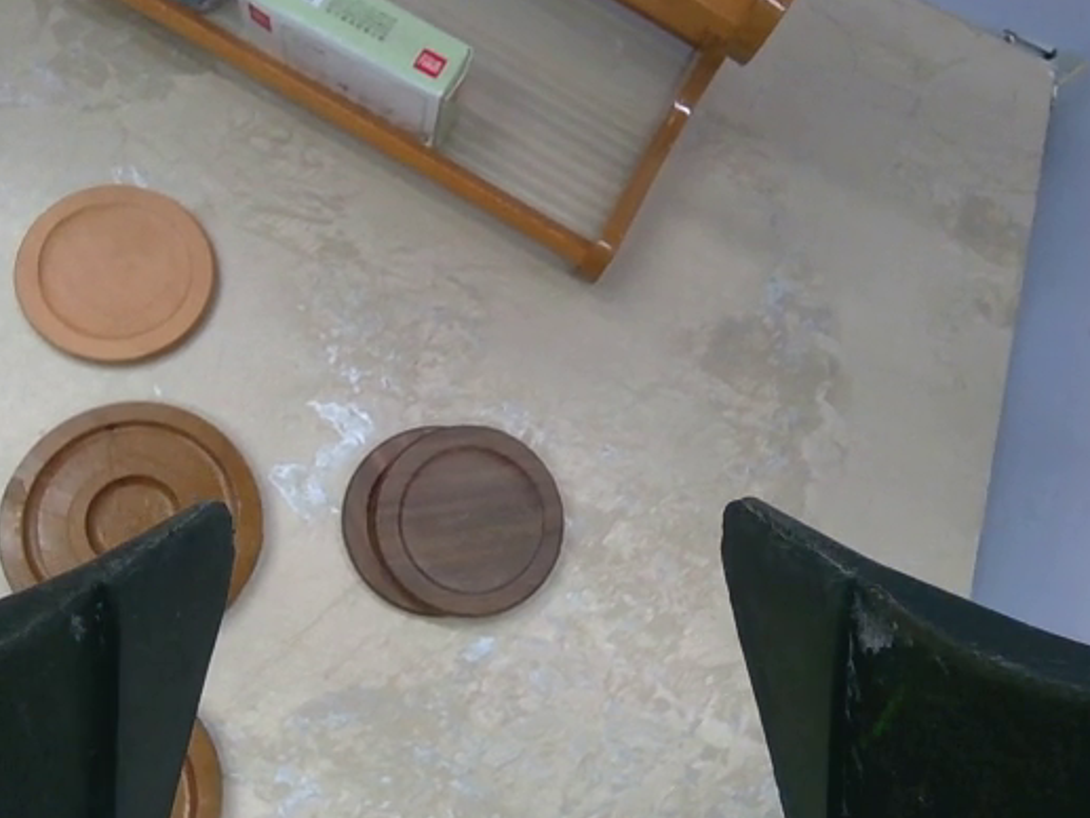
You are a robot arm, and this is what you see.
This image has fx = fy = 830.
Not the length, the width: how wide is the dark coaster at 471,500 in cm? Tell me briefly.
In reality, the dark coaster at 471,500 is 8.8 cm wide.
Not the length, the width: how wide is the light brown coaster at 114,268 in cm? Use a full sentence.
In reality, the light brown coaster at 114,268 is 8.9 cm wide.
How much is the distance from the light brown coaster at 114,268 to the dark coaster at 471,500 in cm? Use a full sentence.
The direct distance between the light brown coaster at 114,268 and the dark coaster at 471,500 works out to 20.2 cm.
